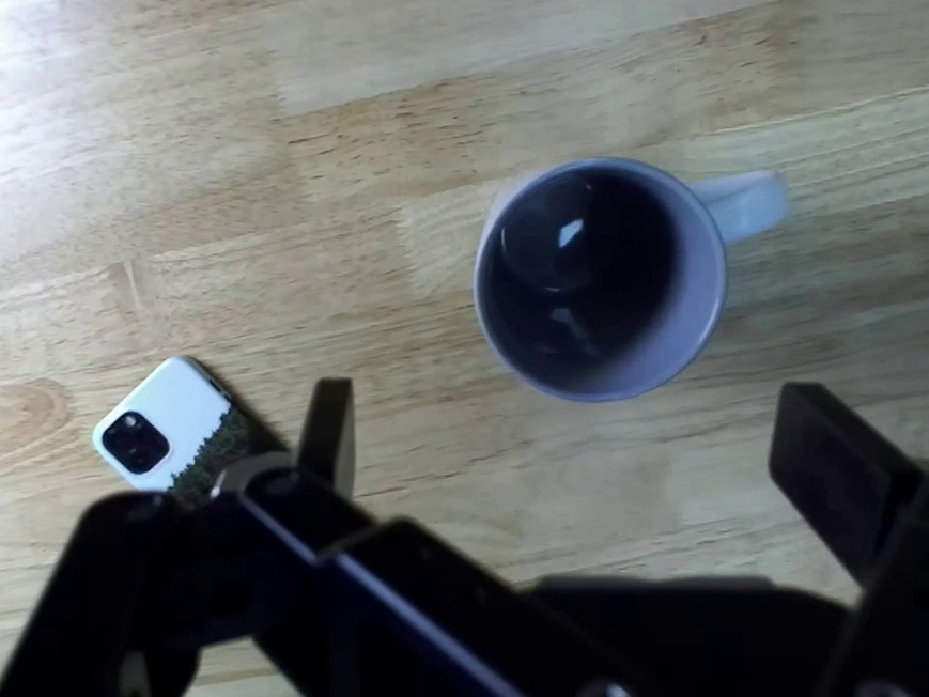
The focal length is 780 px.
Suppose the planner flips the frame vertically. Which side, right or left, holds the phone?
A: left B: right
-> A: left
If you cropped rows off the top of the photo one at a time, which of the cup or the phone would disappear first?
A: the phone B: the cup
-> B: the cup
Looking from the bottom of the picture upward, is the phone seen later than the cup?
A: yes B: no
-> B: no
